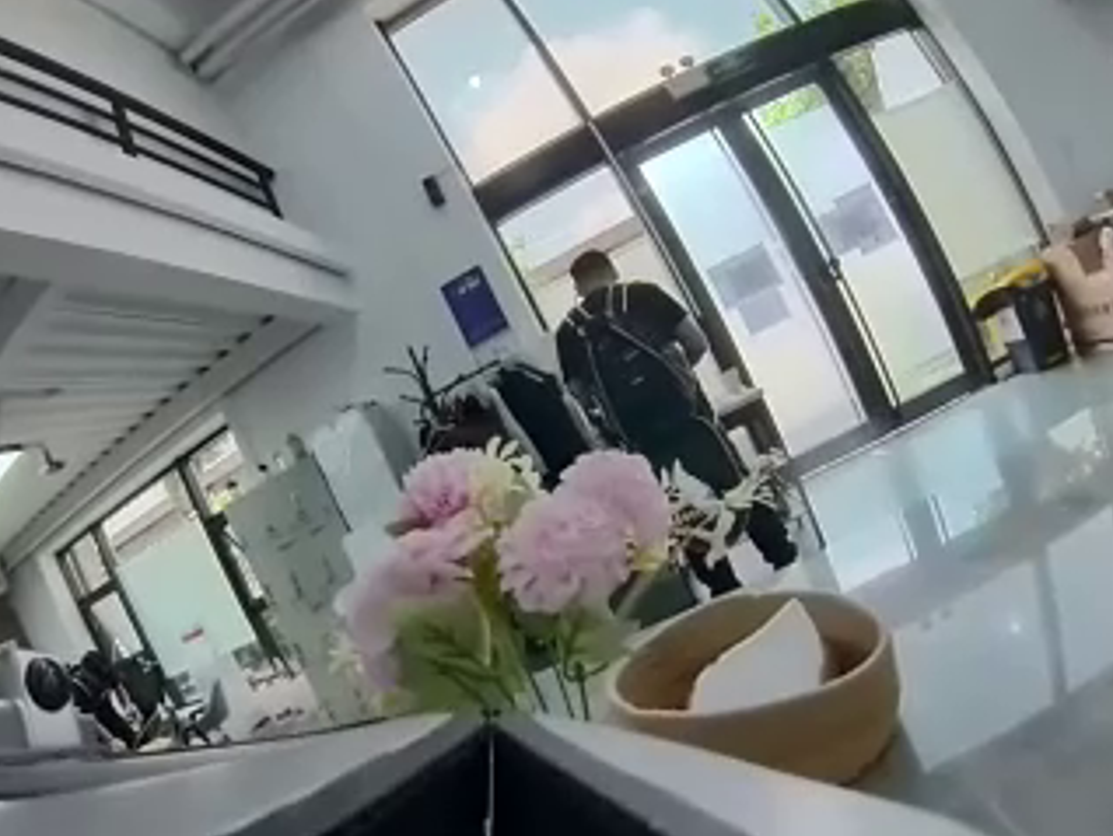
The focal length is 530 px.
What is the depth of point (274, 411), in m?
3.883
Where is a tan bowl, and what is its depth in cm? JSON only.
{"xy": [834, 732], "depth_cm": 27.1}
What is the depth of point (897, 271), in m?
3.024
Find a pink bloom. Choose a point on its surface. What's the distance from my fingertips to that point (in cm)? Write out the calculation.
Where the fingertips would meet: pixel (456, 700), depth: about 10.7 cm
Pink bloom: pixel (561, 557), depth: about 17.2 cm
Ahead = object depth - fingertip depth = 17.2 - 10.7 = 6.5 cm
Right of the fingertips: about 3.1 cm
Down from the fingertips: about -1.8 cm
Straight-line distance = sqrt(ahead^2 + right^2 + down^2) = sqrt(6.5^2 + 3.1^2 + (-1.8)^2) = 7.4 cm
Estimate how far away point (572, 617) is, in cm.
17.5
